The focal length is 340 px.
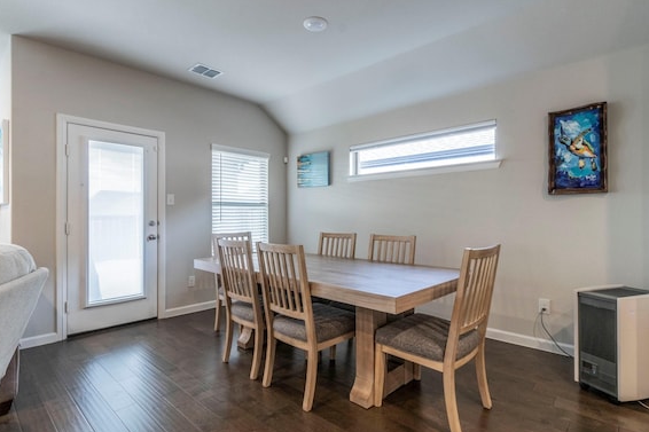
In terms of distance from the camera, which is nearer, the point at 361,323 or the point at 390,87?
the point at 361,323

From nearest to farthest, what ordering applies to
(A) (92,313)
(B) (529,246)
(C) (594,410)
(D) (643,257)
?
(C) (594,410) < (D) (643,257) < (B) (529,246) < (A) (92,313)

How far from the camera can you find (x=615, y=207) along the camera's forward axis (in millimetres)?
2404

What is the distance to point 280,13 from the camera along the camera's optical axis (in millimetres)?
2587

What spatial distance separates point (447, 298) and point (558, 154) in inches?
63.2

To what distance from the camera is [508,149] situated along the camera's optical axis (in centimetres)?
292

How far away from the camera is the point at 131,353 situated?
111 inches

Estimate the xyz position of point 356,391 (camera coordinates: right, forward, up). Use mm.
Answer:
(191, 2005, -1047)

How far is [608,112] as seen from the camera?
2437 mm

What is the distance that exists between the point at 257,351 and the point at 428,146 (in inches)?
100

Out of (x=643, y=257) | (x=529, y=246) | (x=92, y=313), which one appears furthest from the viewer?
(x=92, y=313)

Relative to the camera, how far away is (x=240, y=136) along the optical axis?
4505mm

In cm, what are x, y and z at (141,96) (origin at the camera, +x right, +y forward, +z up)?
(-190, 370, 124)

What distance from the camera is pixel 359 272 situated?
2365mm

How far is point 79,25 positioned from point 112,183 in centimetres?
137

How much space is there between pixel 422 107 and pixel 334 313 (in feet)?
7.84

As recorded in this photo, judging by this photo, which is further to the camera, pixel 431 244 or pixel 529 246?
pixel 431 244

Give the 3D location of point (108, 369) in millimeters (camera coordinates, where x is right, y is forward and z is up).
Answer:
(-1558, 2526, -1115)

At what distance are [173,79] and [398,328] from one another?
3.60 meters

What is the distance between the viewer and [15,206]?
2961 mm

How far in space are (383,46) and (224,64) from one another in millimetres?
1596

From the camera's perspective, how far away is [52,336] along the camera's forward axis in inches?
122
